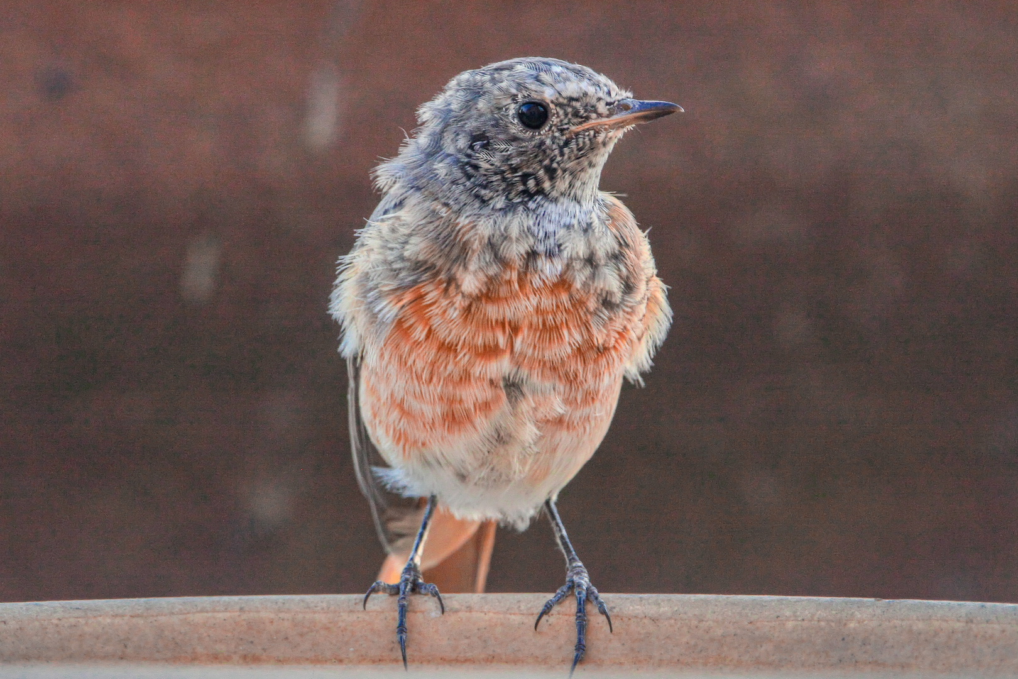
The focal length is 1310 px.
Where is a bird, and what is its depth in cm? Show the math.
Position in the image: (497, 312)
Edges: (405, 662), (543, 57)
Size in pixels = √((543 - 405)² + (662 - 57)²) = 621 px
Physical size ≈ 9.3 cm
Distance = focal length × physical size / size in pixels = 1310 × 9.3 / 621 = 19.6 cm
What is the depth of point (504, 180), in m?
0.193
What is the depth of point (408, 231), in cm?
19.7
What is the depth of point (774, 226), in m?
0.272
